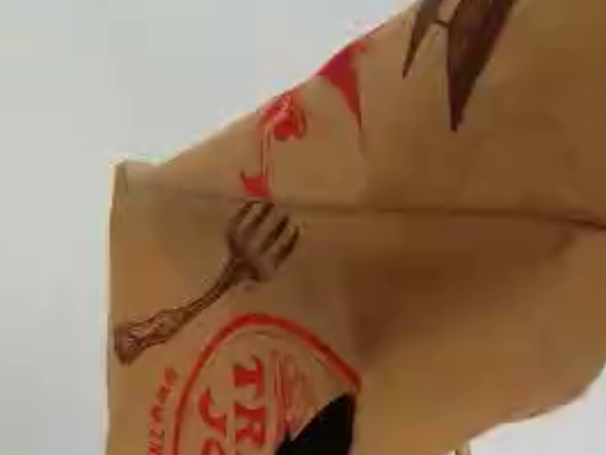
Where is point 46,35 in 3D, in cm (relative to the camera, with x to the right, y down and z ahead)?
(-38.4, -28.1, 93.4)

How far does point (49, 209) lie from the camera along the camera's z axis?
0.841 m

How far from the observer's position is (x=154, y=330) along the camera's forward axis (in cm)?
27.7

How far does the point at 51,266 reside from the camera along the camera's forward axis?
0.813 metres

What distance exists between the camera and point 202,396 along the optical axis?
24.7 centimetres

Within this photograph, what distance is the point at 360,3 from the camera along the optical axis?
1.167 m

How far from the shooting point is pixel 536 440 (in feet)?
3.163

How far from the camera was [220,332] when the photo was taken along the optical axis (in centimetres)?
23.7

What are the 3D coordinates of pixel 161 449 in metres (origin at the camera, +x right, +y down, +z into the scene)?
(-0.073, 0.114, 0.271)

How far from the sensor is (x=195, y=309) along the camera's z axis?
0.826 feet

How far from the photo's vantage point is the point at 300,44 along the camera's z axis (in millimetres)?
1085
